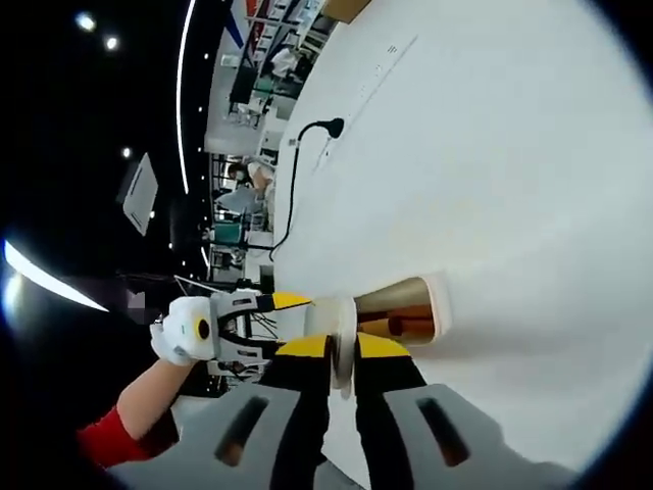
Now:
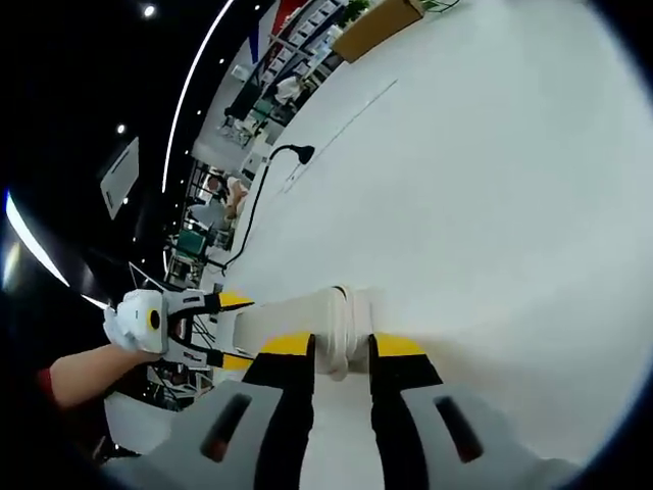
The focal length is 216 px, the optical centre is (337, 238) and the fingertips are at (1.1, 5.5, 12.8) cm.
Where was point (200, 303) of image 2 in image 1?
[252, 305]
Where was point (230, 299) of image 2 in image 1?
[284, 299]
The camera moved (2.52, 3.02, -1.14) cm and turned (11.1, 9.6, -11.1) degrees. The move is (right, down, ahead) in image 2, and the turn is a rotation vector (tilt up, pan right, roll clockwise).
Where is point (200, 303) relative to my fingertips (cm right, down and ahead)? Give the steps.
In image 1: (252, 305)
Lens distortion: too large to triangulate
Depth ≈ 23.5 cm
Right of the camera ≈ -18.2 cm
Down from the camera ≈ 8.7 cm
Offset = (right, down, depth) - fingertips = (-18.2, 8.7, 23.5) - (1.1, 5.5, 12.8) = (-19.3, 3.2, 10.7) cm
Would closing now pinch that exact spot? no
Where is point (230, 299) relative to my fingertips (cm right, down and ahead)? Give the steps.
In image 1: (284, 299)
Lens distortion: too large to triangulate
Depth ≈ 25.6 cm
Right of the camera ≈ -14.4 cm
Down from the camera ≈ 8.3 cm
Offset = (right, down, depth) - fingertips = (-14.4, 8.3, 25.6) - (1.1, 5.5, 12.8) = (-15.5, 2.8, 12.8) cm
Would closing now pinch that exact spot? no
